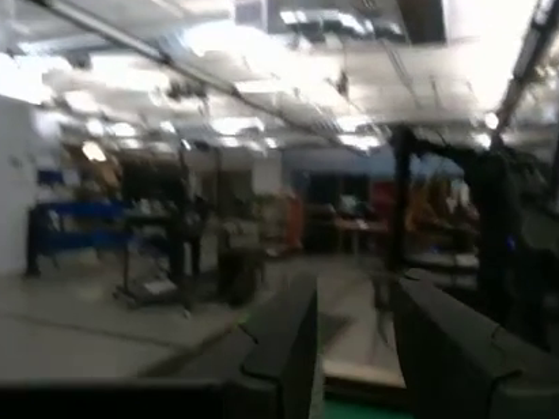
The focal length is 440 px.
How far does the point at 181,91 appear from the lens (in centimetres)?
535.8

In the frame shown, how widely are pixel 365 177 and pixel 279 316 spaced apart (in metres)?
5.493

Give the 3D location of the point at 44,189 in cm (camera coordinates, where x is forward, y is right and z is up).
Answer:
(506.2, -258.6, 21.8)

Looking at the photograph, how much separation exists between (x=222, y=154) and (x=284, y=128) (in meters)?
0.831

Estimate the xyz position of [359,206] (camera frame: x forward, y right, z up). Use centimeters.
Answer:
(541.6, 100.5, 4.2)

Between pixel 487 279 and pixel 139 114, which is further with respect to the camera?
pixel 139 114

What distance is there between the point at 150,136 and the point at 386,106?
2901 millimetres

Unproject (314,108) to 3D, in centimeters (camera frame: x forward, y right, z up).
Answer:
(547.5, 45.0, 126.2)

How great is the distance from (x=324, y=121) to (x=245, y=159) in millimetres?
1091

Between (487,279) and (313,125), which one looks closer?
(487,279)

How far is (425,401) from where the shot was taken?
0.266 feet

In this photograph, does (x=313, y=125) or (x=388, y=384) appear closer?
(x=388, y=384)

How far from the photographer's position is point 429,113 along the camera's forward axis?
538.8 centimetres

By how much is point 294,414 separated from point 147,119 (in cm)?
563.8

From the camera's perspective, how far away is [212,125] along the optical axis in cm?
540.9

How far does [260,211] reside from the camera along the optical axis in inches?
213.54

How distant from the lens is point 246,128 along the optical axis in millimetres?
5443

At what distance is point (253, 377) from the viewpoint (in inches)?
2.29

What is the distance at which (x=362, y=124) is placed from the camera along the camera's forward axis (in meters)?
5.478

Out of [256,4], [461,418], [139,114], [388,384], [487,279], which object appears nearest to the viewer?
[461,418]

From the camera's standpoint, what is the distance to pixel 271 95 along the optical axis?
5.426 meters

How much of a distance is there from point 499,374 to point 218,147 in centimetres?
547.6

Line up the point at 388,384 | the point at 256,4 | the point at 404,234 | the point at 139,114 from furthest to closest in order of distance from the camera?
the point at 139,114 > the point at 256,4 > the point at 404,234 > the point at 388,384
